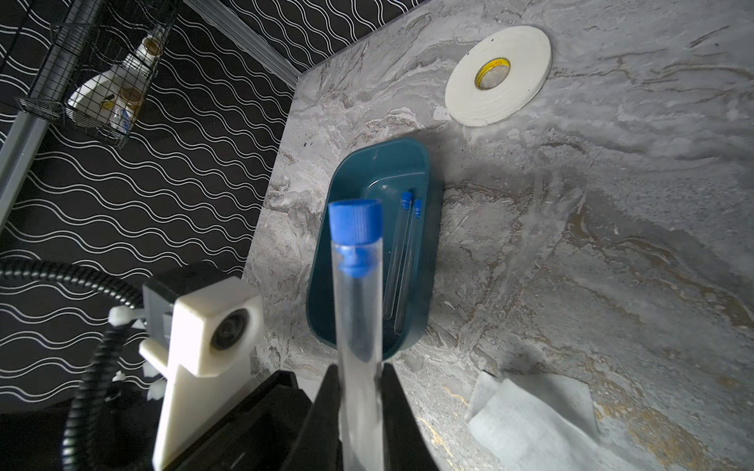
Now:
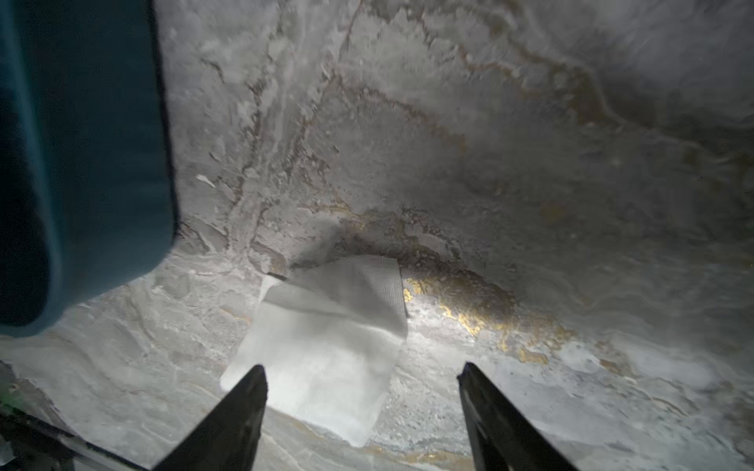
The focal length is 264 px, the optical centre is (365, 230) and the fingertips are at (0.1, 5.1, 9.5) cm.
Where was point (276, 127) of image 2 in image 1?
[501, 286]
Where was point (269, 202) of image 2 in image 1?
[490, 326]
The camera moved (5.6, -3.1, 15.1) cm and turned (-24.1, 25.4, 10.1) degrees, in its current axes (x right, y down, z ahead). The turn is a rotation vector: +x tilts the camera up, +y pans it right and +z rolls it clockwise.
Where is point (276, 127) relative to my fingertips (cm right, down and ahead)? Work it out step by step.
Same point in image 1: (501, 286)
Lens distortion: small
Corrected for the turn = (501, 286) rotated by (24.1, -25.4, -10.1) degrees = (371, 159)
Parallax in x = 371 - 276 = 95 px
Pixels from centre = 371 - 365 = 6 px
Depth = (focal length × move right - pixels from centre × move ahead) / parallax = (264 × 5.6 - 6 × 15.1) / 95 = (1478.4 - 90.6) / 95 = 1387.8 / 95 = 14.6 cm
Right of the camera ≈ -4.9 cm
Down from the camera ≈ -5.3 cm
From the fingertips = (right, down, depth) - fingertips = (-4.9, -5.3, 14.6) - (0.1, 5.1, 9.5) = (-5.0, -10.4, 5.1) cm
Would closing now pinch that exact spot? no
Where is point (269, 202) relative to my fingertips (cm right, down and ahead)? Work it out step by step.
Same point in image 1: (490, 326)
Lens distortion: small
Corrected for the turn = (490, 326) rotated by (24.1, -25.4, -10.1) degrees = (365, 196)
Parallax in x = 365 - 269 = 96 px
Pixels from centre = 365 - 365 = 0 px
Depth = (focal length × move right - pixels from centre × move ahead) / parallax = (264 × 5.6 - 0 × 15.1) / 96 = (1478.4 - 0) / 96 = 1478.4 / 96 = 15.4 cm
Right of the camera = (x - centre x) × depth / focal length = (269 - 365) × 15.4 / 264 = -5.6 cm
Down from the camera = (y - centre y) × depth / focal length = (202 - 230) × 15.4 / 264 = -1.6 cm
From the fingertips = (right, down, depth) - fingertips = (-5.6, -1.6, 15.4) - (0.1, 5.1, 9.5) = (-5.7, -6.7, 5.9) cm
Would closing now pinch that exact spot? no
